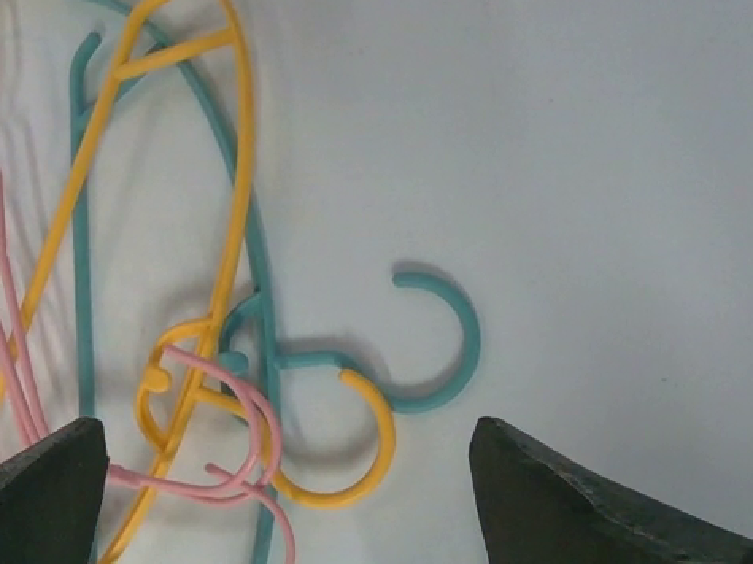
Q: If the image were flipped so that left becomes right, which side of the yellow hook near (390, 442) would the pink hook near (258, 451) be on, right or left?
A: Right
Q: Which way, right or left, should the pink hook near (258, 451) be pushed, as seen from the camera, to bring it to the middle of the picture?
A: Right
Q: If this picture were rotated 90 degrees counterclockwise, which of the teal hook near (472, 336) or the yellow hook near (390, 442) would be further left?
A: The teal hook
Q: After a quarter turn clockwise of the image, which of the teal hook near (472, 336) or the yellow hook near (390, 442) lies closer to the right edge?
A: The teal hook
